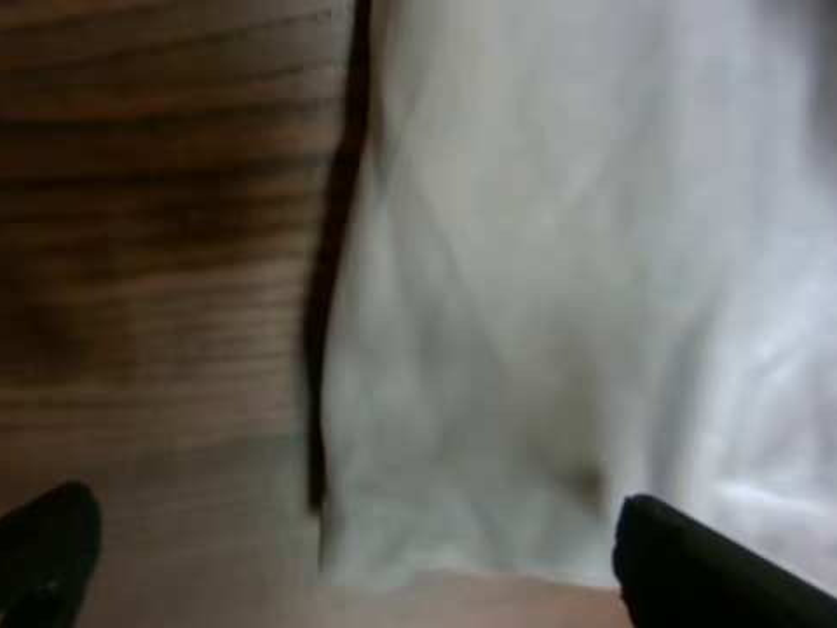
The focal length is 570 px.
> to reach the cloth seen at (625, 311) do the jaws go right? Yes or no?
yes
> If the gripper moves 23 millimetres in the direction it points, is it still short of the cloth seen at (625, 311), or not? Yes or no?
yes
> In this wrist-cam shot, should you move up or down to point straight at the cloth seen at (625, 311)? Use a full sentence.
Aiming the end effector at the cloth seen at (625, 311) requires, in the camera image, a move up.
